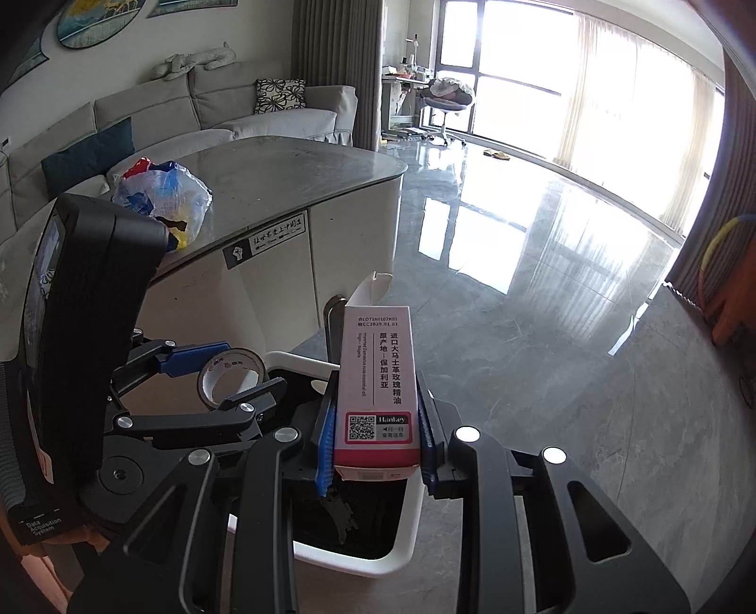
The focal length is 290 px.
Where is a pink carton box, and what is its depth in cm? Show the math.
Pixel: (380, 396)
Edges: (339, 377), (415, 377)
Size in the image = 415 - 339 = 76 px
Actual size ≈ 2.7 cm
Distance from the camera = focal length · actual size / size in the image = 290 · 2.7 / 76 = 10.3 cm
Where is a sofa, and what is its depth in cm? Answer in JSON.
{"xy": [188, 118], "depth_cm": 132.9}
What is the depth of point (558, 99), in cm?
217.0
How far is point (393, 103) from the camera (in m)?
2.866
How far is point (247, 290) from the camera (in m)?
0.325
